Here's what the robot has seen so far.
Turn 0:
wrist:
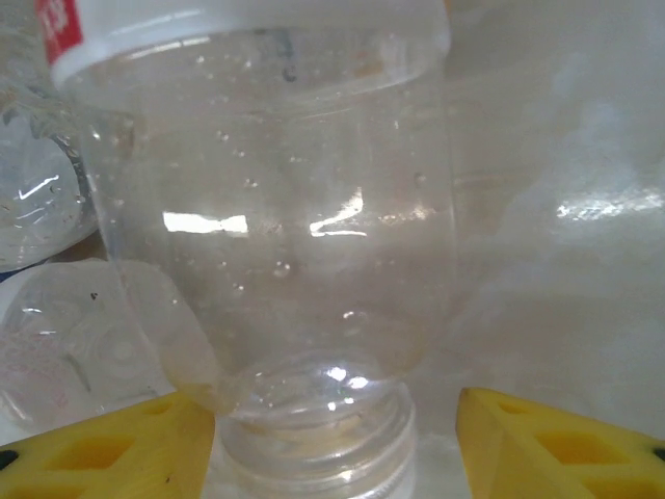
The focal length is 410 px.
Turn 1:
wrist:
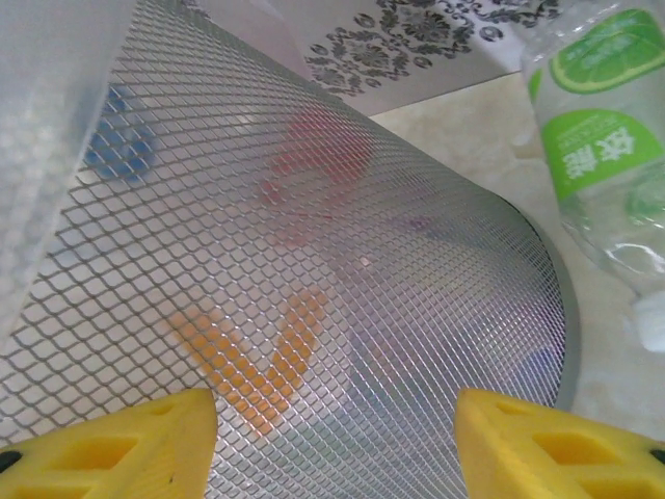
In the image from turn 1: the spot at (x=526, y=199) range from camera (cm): 25.3
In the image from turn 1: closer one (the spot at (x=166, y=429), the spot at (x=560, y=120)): spot at (x=166, y=429)
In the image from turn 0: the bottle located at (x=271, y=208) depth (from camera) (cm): 8.9
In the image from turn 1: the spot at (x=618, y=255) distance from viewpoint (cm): 16.6
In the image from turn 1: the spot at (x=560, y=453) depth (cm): 7.2
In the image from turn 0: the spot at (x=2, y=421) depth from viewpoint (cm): 8.3
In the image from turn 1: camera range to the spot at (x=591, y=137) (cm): 17.0
